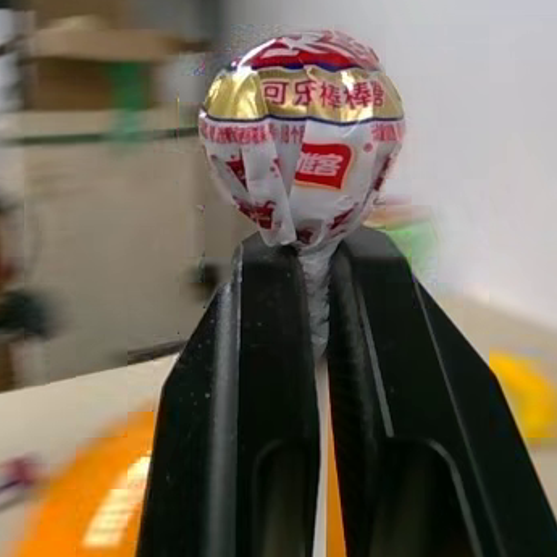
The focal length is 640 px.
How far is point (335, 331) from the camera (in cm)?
7.4
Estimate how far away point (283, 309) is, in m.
0.070
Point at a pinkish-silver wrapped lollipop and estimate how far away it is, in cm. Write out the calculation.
Pixel: (305, 149)
Opposite edges: (250, 222), (404, 133)
Size in pixels = √((404 − 250)² + (222 − 133)²) = 178 px
True size ≈ 2.3 cm
Distance from the camera = focal length × true size / size in pixels = 640 × 2.3 / 178 = 8.3 cm
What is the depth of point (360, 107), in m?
0.080
